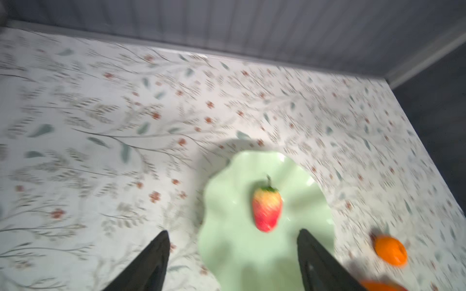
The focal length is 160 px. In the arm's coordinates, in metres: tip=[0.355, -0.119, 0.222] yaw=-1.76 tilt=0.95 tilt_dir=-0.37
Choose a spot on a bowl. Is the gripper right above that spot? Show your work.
Bowl: at (250, 258)
Spot straight below the gripper: (204, 236)
Gap right in the image ~ 0.083 m
Gap up in the image ~ -0.032 m
Image right, in the arm's axes = (cos(yaw), sin(yaw)) = (cos(-1.76), sin(-1.76)) = (-0.188, -0.982)
Image up, in the arm's axes = (-sin(yaw), cos(yaw)) = (0.982, -0.188)
Move = gap right * image right + gap up * image up = 0.083 * (-0.188, -0.982) + (-0.032) * (0.982, -0.188) = (-0.047, -0.075) m
Goal = tip + move = (0.355, -0.119) + (-0.047, -0.075) = (0.308, -0.194) m
Distance to move = sqrt((-0.047)**2 + (-0.075)**2) = 0.089 m
Lined up (within 0.02 m)? 0.089 >= 0.02, so no
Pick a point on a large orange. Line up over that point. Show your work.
Large orange: at (390, 250)
Spot straight below the gripper: (204, 236)
Gap right in the image ~ 0.372 m
Gap up in the image ~ -0.028 m
Image right, in the arm's axes = (cos(yaw), sin(yaw)) = (cos(-1.76), sin(-1.76)) = (-0.188, -0.982)
Image up, in the arm's axes = (-sin(yaw), cos(yaw)) = (0.982, -0.188)
Move = gap right * image right + gap up * image up = 0.372 * (-0.188, -0.982) + (-0.028) * (0.982, -0.188) = (-0.097, -0.360) m
Goal = tip + move = (0.355, -0.119) + (-0.097, -0.360) = (0.258, -0.479) m
Distance to move = sqrt((-0.097)**2 + (-0.360)**2) = 0.373 m
Lined up already (within 0.02 m)? 0.373 >= 0.02, so no
